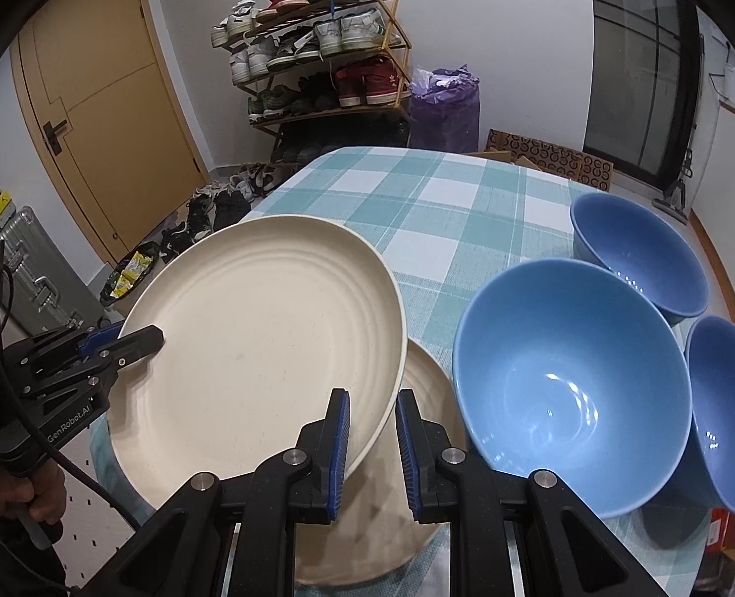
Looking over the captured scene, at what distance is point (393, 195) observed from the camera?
0.42m

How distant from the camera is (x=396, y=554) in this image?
128 mm

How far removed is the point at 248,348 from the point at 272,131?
1372 mm

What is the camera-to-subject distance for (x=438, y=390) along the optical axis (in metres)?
0.19

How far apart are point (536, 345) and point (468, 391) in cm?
9.5

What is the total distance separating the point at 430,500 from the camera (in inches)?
2.36

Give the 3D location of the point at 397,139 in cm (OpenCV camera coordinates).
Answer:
(10.6, -57.1, 98.4)

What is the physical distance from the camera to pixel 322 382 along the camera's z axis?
0.500ft

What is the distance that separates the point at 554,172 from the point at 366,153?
0.76 meters

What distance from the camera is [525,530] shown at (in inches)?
2.08

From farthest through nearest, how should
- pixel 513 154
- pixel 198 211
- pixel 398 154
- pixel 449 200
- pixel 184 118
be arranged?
pixel 184 118 > pixel 198 211 > pixel 513 154 > pixel 398 154 > pixel 449 200

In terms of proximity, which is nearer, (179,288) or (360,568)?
(360,568)

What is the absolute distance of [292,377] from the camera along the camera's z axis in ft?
0.51

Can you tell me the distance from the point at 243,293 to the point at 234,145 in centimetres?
184.9

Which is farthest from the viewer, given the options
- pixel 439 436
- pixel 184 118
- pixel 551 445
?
pixel 184 118

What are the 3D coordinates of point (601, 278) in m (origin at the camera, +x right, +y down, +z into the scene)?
(0.167, -0.018, 0.170)

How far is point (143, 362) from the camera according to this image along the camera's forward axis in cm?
16.3

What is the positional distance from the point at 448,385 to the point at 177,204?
6.691 ft

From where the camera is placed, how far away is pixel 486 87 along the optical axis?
830 millimetres

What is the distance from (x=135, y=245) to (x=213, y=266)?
1803 millimetres

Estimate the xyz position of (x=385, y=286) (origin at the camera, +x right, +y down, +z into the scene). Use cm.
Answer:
(0.9, -0.6, 15.6)

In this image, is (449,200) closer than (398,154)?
Yes

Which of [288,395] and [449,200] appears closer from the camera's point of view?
[288,395]
